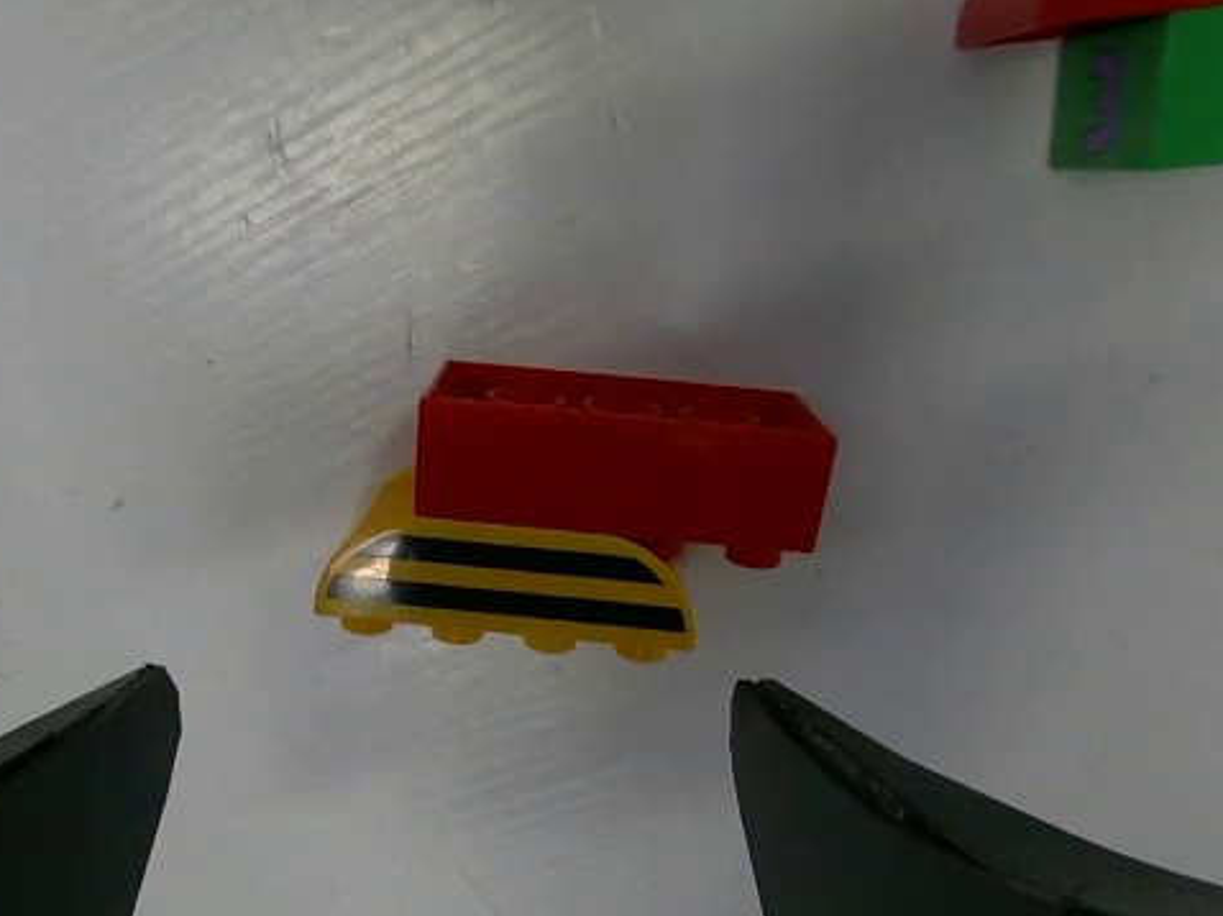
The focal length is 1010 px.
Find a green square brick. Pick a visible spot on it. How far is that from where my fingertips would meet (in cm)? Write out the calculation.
Where the fingertips would meet: pixel (450, 693), depth ~ 14.9 cm
Green square brick: pixel (1201, 88), depth ~ 12.8 cm
Forward = object depth - fingertip depth = 12.8 - 14.9 = -2.1 cm
Right of the fingertips ~ 9.8 cm
Down from the fingertips ~ -8.1 cm
Total distance = sqrt(forward**2 + right**2 + down**2) = sqrt((-2.1)**2 + 9.8**2 + (-8.1)**2) = 12.9 cm
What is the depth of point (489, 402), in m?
0.153
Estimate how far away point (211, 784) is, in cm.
22.0
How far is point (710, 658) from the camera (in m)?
0.199
